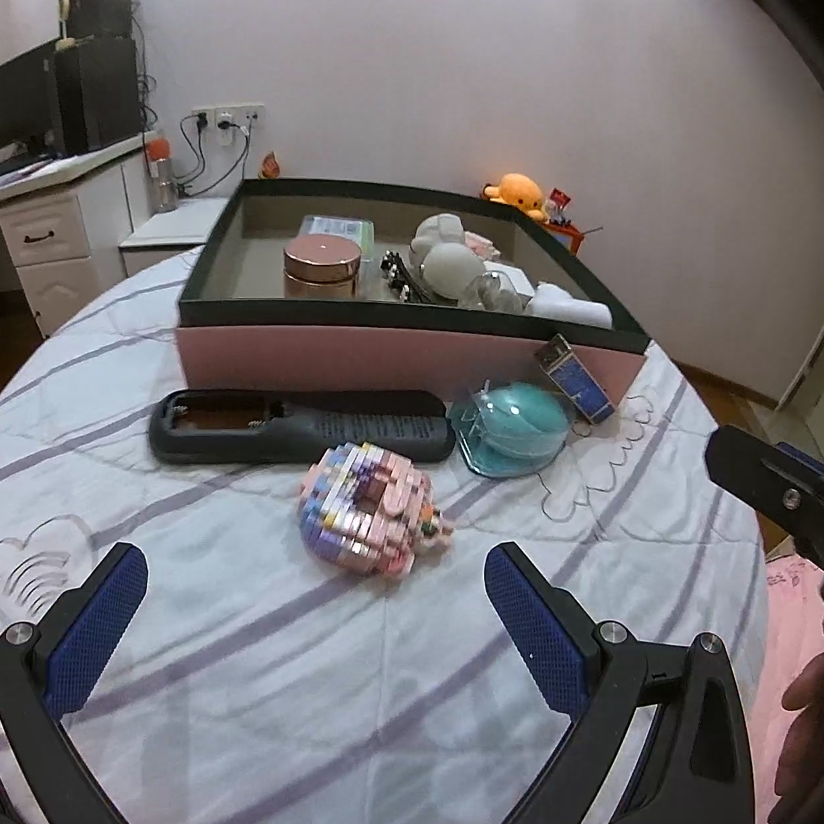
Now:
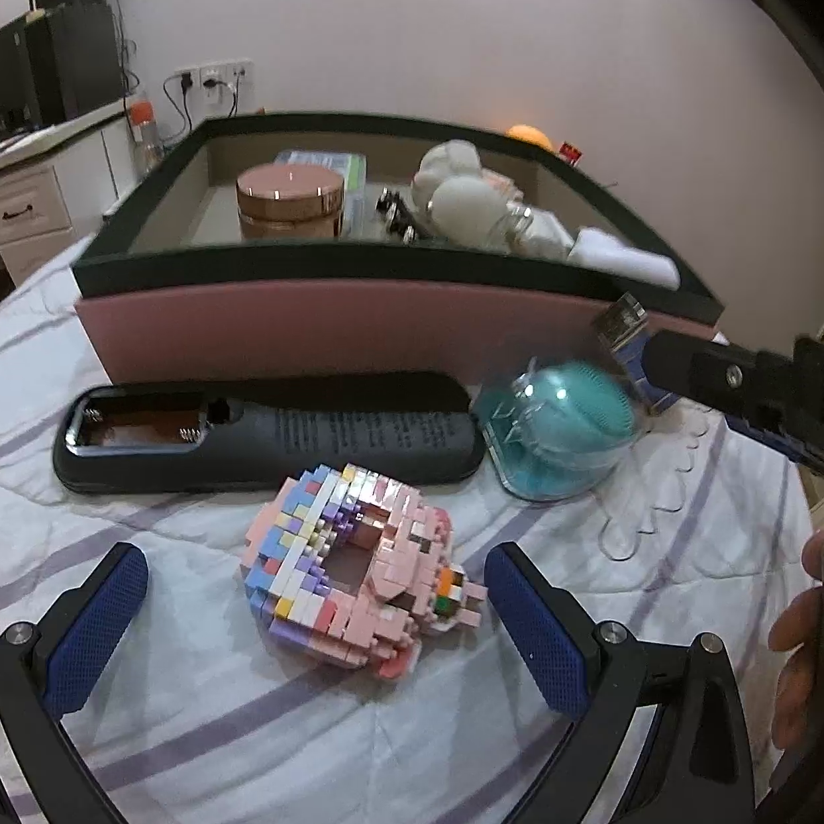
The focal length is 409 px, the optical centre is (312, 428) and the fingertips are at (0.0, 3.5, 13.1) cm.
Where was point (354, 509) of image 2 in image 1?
[370, 468]
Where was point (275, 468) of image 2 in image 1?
[316, 447]
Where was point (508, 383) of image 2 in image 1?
[469, 396]
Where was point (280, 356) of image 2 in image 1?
[316, 376]
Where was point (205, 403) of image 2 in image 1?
[266, 403]
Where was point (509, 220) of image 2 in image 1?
[481, 280]
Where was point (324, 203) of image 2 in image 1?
[348, 268]
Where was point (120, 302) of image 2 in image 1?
[205, 332]
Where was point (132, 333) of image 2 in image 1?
[212, 354]
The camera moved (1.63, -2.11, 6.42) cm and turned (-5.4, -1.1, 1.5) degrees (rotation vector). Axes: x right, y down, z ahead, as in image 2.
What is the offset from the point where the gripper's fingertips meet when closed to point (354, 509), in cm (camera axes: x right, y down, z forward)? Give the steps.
In image 1: (370, 468)
Lens distortion: small
Without the rotation = (370, 468) rotated by (5.4, 1.1, -1.5) degrees = (378, 428)
Disparity in y = 428 - 509 = -81 px
Pixels from centre = 428 - 428 = 0 px
Depth = (focal length * move down - pixels from centre * move ahead) / disparity = (409 * (-2.11) - 0 * 6.42) / (-81) = (-862.99 - 0) / (-81) = -862.99 / (-81) = 10.7 cm
Right of the camera = (x - centre x) * depth / focal length = (354 - 312) * 10.7 / 409 = 1.1 cm
Down from the camera = (y - centre y) * depth / focal length = (509 - 428) * 10.7 / 409 = 2.1 cm
From the fingertips = (right, down, depth) - fingertips = (1.1, 2.1, 10.7) - (0.0, 3.5, 13.1) = (1.1, -1.4, -2.4) cm
If I closed now, would that point be between the fingertips? no
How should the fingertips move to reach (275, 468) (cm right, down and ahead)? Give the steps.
In image 1: (316, 447)
Lens distortion: small
Without the rotation = (316, 447) rotated by (5.4, 1.1, -1.5) degrees = (324, 408)
Disparity in y = 408 - 468 = -60 px
Pixels from centre = 408 - 428 = -20 px
Depth = (focal length * move down - pixels from centre * move ahead) / disparity = (409 * (-2.11) - (-20) * 6.42) / (-60) = (-862.99 - (-128.4)) / (-60) = -734.59 / (-60) = 12.2 cm
Right of the camera = (x - centre x) * depth / focal length = (275 - 312) * 12.2 / 409 = -1.1 cm
Down from the camera = (y - centre y) * depth / focal length = (468 - 428) * 12.2 / 409 = 1.2 cm
From the fingertips = (right, down, depth) - fingertips = (-1.1, 1.2, 12.2) - (0.0, 3.5, 13.1) = (-1.1, -2.3, -0.9) cm
If I closed now, would that point be between the fingertips? no
